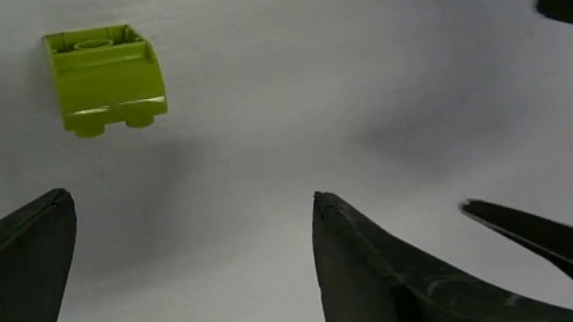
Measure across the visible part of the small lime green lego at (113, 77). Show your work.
Real size ≈ 3.1 cm
Endpoints: (57, 89), (158, 68)
Size in pixels = √((158 - 57)² + (89 - 68)²) = 103 px
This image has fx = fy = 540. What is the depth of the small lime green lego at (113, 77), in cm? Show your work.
Depth = focal length × real size / size in pixels = 540 × 3.1 / 103 = 16.3 cm
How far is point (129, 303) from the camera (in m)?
0.246
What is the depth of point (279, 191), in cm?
25.1
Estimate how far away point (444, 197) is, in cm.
29.0
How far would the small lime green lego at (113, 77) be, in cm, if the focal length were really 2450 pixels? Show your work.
Depth = focal length × real size / size in pixels = 2450 × 3.1 / 103 = 73.7 cm
